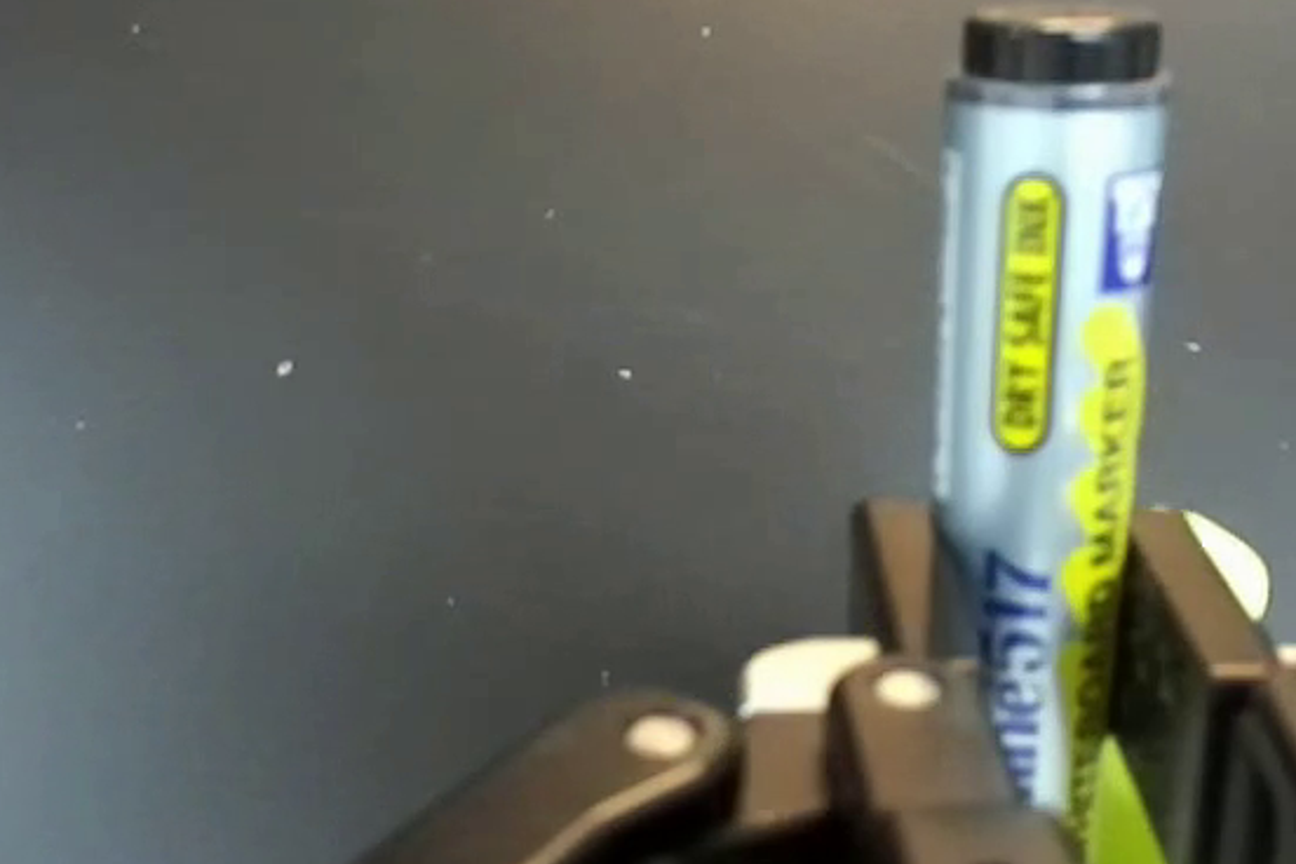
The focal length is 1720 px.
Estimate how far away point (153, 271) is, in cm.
30.5
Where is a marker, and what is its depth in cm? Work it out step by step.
Pixel: (1053, 102)
Endpoints: (937, 403), (1141, 415)
Size in pixels = sqrt((1141 - 937)^2 + (415 - 403)^2) = 204 px
True size: about 1.9 cm
Distance = focal length * true size / size in pixels = 1720 * 1.9 / 204 = 16.0 cm
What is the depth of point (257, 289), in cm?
30.5
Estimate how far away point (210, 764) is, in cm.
27.9
